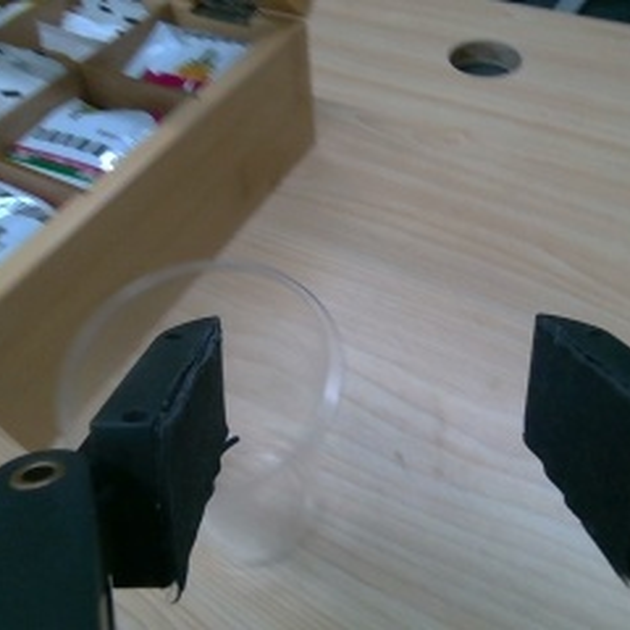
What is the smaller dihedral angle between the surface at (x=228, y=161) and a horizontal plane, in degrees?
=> 89°
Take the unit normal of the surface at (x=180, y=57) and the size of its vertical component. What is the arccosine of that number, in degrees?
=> 9°
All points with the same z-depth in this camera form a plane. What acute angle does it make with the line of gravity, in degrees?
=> 53°
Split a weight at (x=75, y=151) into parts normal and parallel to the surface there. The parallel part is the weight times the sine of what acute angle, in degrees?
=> 11°
